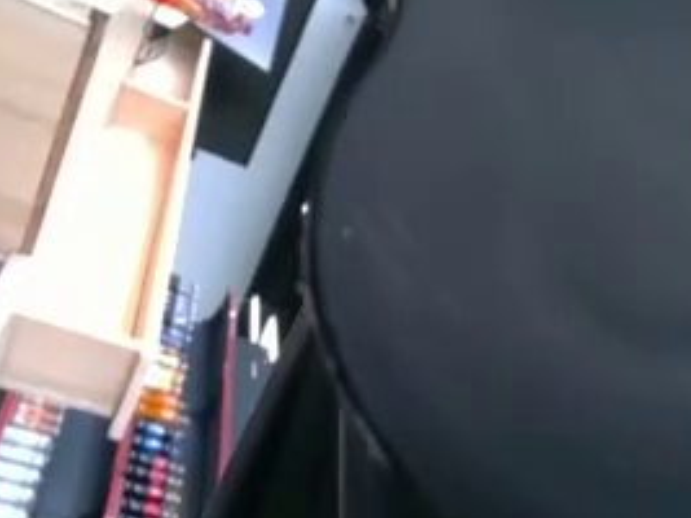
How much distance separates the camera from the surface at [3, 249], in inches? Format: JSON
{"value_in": 41.3}
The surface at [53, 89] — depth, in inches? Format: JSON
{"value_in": 39.1}
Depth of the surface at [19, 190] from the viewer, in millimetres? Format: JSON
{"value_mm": 1029}
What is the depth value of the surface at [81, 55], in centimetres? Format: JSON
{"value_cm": 96.8}
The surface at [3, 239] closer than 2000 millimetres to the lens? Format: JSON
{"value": true}
